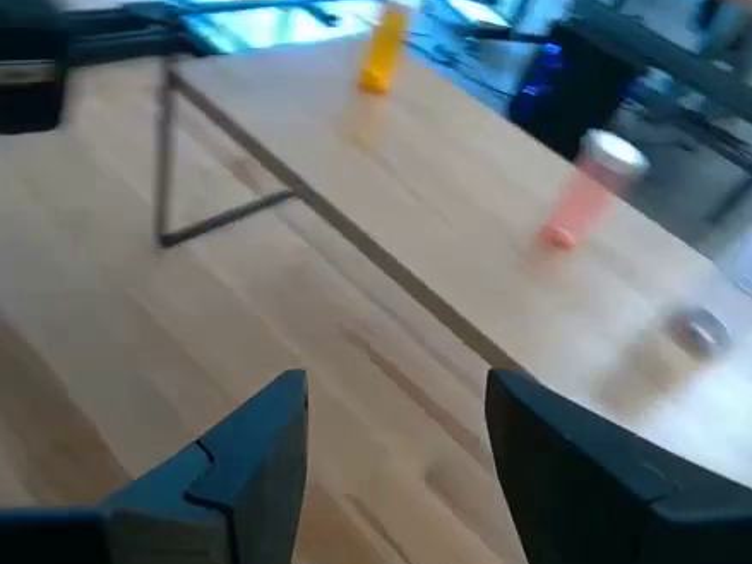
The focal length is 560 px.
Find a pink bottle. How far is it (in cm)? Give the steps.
Pixel: (610, 163)
Edge pixels: (567, 248), (622, 139)
Size in the image = √((622 − 567)² + (248 − 139)²) = 122 px
Physical size ≈ 6.4 cm
Depth = focal length × physical size ÷ size in the image = 560 × 6.4 ÷ 122 = 29.4 cm
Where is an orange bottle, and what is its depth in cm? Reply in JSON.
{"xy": [389, 31], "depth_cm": 35.1}
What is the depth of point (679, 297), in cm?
31.7
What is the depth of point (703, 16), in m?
3.017
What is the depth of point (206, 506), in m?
0.058
